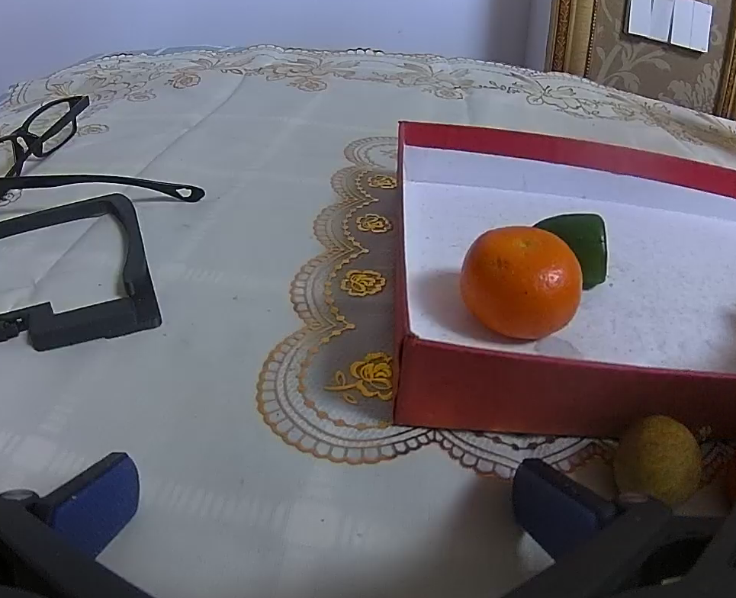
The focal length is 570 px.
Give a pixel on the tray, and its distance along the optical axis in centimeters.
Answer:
[610,389], 15.1 centimeters

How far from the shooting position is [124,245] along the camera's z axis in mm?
248

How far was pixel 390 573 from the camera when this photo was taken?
0.128m

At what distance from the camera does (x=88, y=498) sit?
10.4 cm

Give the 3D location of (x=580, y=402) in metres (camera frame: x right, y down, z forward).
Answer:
(0.062, 0.029, 0.155)

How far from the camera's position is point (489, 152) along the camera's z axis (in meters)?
0.302

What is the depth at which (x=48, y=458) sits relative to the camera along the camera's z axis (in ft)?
0.481

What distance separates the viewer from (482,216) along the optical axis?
0.924 ft

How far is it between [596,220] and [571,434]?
0.334 feet

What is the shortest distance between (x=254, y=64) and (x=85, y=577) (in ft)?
1.887

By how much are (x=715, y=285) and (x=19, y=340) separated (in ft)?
1.030

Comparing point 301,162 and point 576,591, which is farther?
point 301,162

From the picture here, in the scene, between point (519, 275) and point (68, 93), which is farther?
point (68, 93)

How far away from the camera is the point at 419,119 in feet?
1.363

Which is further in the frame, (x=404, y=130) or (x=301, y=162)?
(x=301, y=162)

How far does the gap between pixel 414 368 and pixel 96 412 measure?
10.1 cm

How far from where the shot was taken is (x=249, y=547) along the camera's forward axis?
132 millimetres

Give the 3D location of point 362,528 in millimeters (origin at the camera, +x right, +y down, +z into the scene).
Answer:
(-1, 59, 139)
